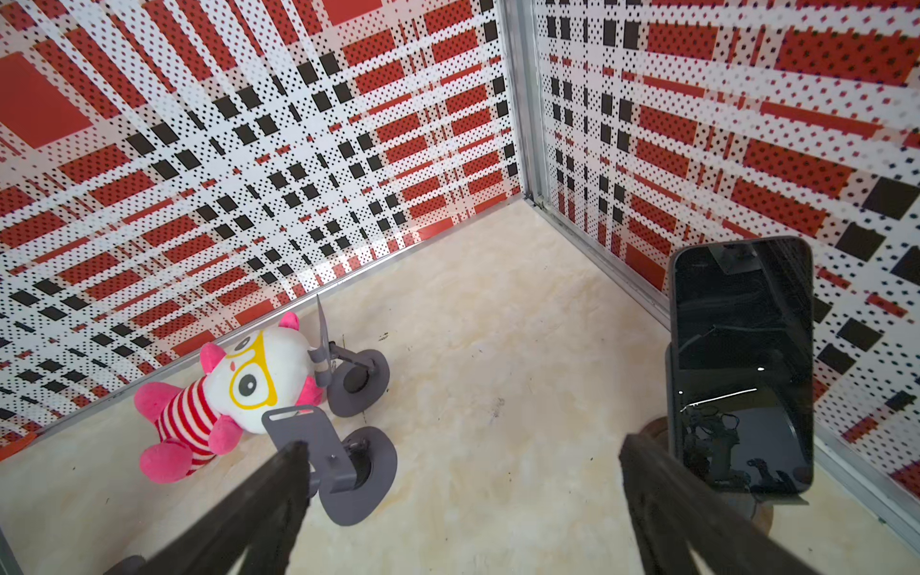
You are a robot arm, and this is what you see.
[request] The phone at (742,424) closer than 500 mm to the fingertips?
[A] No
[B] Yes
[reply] B
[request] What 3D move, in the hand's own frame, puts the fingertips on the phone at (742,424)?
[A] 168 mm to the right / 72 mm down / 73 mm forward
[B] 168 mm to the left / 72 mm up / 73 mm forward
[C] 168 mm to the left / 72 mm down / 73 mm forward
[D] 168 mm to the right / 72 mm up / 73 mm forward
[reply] A
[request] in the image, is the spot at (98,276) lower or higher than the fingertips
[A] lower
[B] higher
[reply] B
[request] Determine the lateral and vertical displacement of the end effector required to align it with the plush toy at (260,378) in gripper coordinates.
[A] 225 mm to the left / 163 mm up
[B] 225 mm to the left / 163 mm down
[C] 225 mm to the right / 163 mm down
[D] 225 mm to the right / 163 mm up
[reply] B
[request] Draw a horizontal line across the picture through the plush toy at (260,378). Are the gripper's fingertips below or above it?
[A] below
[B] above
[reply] A
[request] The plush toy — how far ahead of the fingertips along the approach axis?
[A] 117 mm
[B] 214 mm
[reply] B
